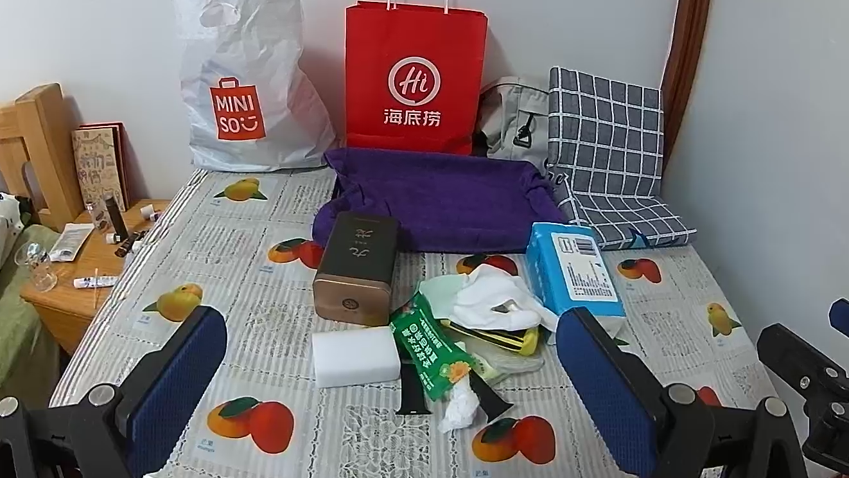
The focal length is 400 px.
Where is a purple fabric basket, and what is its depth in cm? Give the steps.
Pixel: (443, 200)
Edge pixels: (331, 196), (561, 212)
Apparent size = sqrt((561 - 331)^2 + (212 - 196)^2) = 231 px
Real size: about 35.0 cm
Depth = focal length * real size / apparent size = 400 * 35.0 / 231 = 60.6 cm
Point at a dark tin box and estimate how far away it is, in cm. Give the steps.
Pixel: (357, 272)
Edge pixels: (319, 264), (393, 273)
Apparent size = sqrt((393 - 319)^2 + (273 - 264)^2) = 75 px
Real size: about 7.7 cm
Depth = focal length * real size / apparent size = 400 * 7.7 / 75 = 41.1 cm
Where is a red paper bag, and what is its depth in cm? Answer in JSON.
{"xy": [415, 78], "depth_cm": 63.1}
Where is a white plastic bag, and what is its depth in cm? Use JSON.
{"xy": [245, 85], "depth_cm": 53.7}
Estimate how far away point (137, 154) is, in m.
0.816
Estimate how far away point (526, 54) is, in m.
0.726
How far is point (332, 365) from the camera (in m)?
0.339
